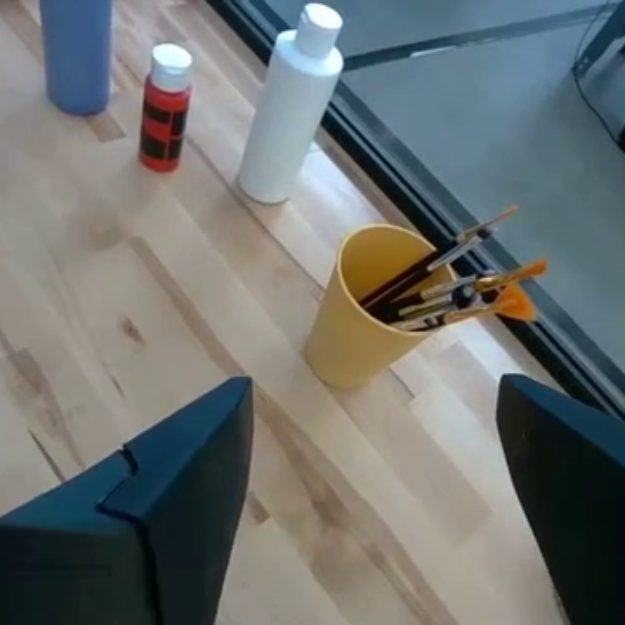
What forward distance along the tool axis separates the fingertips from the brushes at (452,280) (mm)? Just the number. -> 230
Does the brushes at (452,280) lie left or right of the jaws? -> right
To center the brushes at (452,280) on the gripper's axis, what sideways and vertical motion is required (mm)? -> right: 60, down: 50
